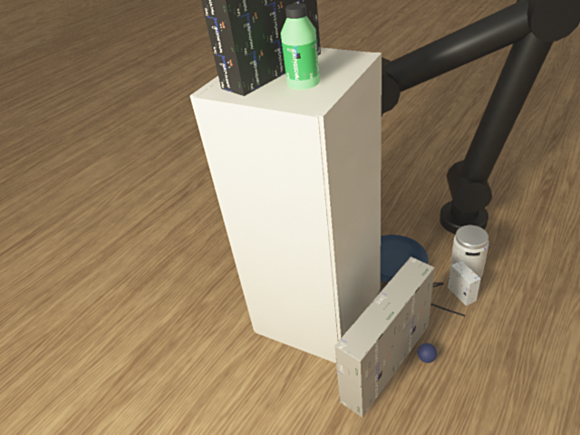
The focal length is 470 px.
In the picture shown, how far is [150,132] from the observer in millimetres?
2012

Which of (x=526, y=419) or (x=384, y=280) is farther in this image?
(x=384, y=280)

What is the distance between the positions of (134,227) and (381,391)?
0.935 m

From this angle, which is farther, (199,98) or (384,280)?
(384,280)

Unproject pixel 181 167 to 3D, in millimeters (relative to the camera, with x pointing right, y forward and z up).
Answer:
(-399, 1777, 186)

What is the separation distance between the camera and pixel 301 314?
3.307 feet

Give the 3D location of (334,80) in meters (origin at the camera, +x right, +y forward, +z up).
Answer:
(0.072, 0.759, 0.220)

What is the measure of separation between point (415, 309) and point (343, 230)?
264mm

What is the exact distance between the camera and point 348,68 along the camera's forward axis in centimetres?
78.9

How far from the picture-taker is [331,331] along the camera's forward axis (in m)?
0.994

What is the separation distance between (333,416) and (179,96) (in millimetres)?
1726

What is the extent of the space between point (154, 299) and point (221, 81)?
722 mm

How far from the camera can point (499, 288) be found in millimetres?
1167

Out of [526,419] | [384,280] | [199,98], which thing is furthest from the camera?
[384,280]

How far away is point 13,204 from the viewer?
67.49 inches

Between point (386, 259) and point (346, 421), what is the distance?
1.534 feet

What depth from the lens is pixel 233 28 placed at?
0.684 meters

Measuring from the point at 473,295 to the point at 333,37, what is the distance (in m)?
1.942

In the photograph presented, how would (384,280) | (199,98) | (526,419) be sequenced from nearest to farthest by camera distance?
1. (199,98)
2. (526,419)
3. (384,280)

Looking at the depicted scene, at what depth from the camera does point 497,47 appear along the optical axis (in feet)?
3.355

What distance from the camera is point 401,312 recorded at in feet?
3.005

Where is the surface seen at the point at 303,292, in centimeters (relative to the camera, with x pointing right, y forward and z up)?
(2.7, 95.5, -15.1)
